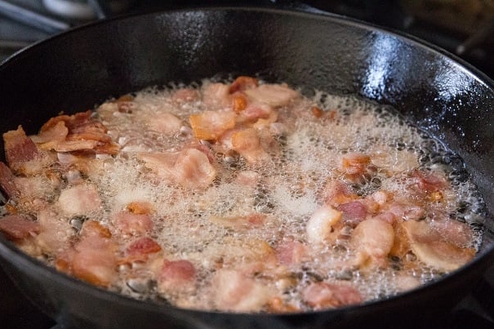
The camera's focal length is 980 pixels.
- the chopped bacon piece near <76, 134> length estimate (cm): 3.6
